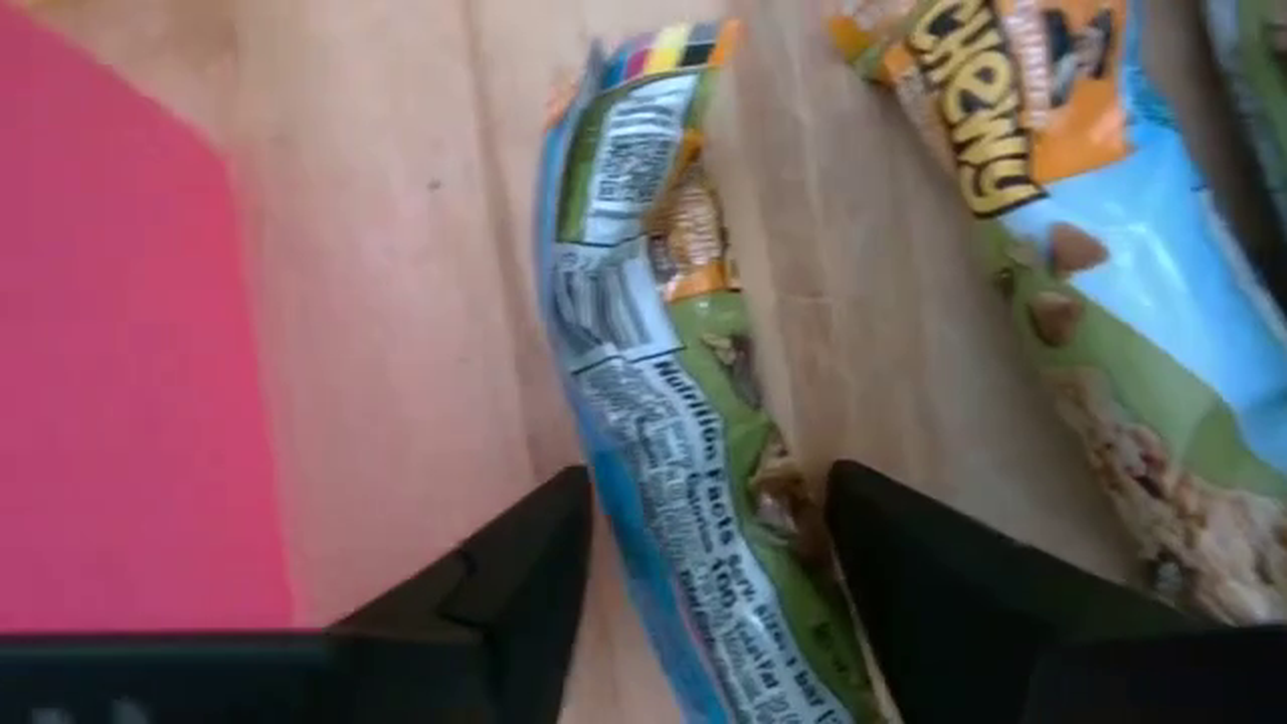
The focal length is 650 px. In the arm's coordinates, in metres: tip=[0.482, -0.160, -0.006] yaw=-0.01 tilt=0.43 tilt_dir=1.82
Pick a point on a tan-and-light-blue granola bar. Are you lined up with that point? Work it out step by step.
Tan-and-light-blue granola bar: pixel (664, 363)
Going straight down, the gripper lands at: (709, 482)
Gap right in the image ≈ -0.004 m
Gap up in the image ≈ 0.018 m
Image right, in the arm's axes = (cos(yaw), sin(yaw)) = (cos(-0.01), sin(-0.01)) = (1.000, -0.010)
Image up, in the arm's axes = (-sin(yaw), cos(yaw)) = (0.010, 1.000)
Move = gap right * image right + gap up * image up = -0.004 * (1.000, -0.010) + 0.018 * (0.010, 1.000) = (-0.004, 0.018) m
New position = tip + move = (0.482, -0.160) + (-0.004, 0.018) = (0.478, -0.142) m
Distance to move = sqrt((-0.004)^2 + 0.018^2) = 0.018 m
Lined up (within 0.02 m)? 0.018 < 0.02, so yes
